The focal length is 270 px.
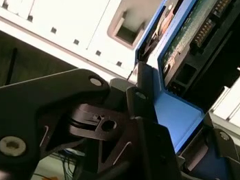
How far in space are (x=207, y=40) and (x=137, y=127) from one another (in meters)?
0.055

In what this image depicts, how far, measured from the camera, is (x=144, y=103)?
113 millimetres

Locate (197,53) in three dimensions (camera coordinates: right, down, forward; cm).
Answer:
(3.5, -1.7, 12.3)

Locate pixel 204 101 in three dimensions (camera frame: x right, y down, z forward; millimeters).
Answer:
(41, 5, 129)

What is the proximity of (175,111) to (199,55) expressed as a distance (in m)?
0.029

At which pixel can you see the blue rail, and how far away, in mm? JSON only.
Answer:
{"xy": [180, 121], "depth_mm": 132}

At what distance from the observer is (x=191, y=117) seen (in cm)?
13.0

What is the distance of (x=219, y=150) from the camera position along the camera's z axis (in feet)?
0.356

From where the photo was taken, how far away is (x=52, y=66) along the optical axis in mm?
1387

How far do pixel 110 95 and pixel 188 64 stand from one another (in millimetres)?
40

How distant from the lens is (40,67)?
139.5 centimetres

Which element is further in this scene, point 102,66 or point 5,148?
point 102,66

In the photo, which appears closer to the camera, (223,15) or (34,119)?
(34,119)

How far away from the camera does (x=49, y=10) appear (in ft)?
1.488

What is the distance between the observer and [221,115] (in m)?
0.511

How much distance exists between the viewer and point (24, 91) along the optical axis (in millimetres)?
91

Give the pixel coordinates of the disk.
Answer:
(207, 13)

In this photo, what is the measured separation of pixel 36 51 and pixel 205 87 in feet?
4.336

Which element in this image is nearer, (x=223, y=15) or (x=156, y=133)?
(x=156, y=133)
